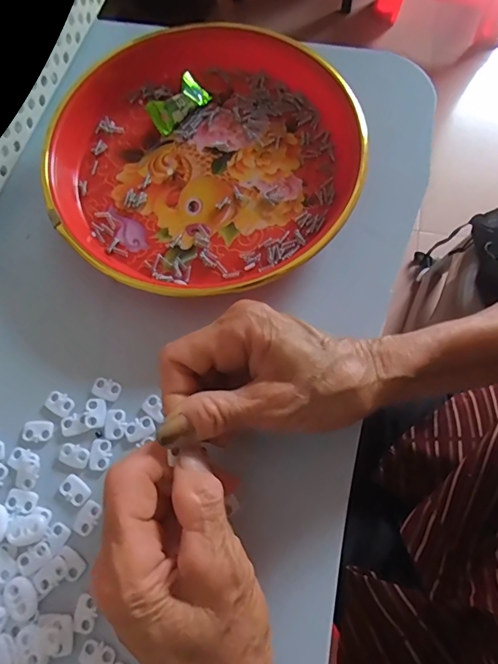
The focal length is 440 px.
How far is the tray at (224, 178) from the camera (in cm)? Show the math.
Edge pixels: (41, 160), (366, 160)
Real size ≈ 23.3 cm
Size in the image = 366 - 41 = 325 px
Distance = focal length · real size / size in the image = 440 · 23.3 / 325 = 31.5 cm
